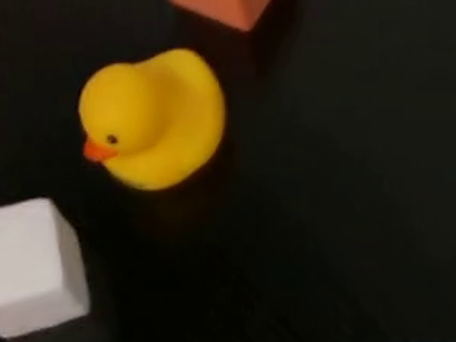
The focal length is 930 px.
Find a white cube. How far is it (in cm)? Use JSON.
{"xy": [22, 271], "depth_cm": 33.0}
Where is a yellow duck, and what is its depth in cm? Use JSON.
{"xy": [153, 114], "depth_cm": 33.7}
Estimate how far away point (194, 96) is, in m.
0.350
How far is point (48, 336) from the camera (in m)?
0.338
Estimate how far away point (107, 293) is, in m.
0.342
